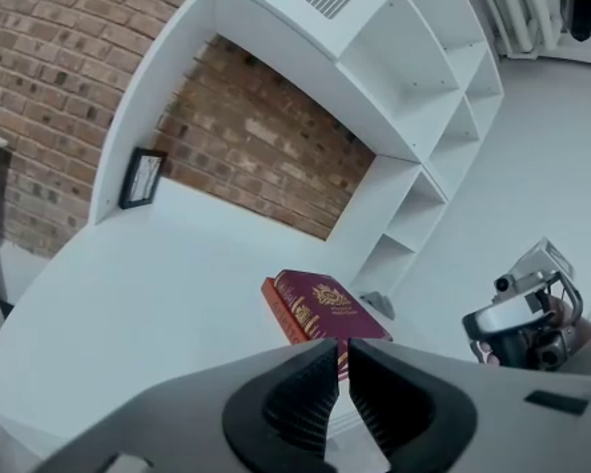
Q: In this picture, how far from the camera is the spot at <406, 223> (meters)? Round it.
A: about 0.83 m
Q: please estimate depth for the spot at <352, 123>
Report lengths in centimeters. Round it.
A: about 61 cm
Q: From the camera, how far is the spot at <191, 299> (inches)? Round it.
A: about 13 in
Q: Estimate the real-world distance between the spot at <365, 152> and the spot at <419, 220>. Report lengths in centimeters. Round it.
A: about 39 cm
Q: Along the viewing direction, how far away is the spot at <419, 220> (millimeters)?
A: about 779 mm
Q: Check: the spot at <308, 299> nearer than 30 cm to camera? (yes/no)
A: no
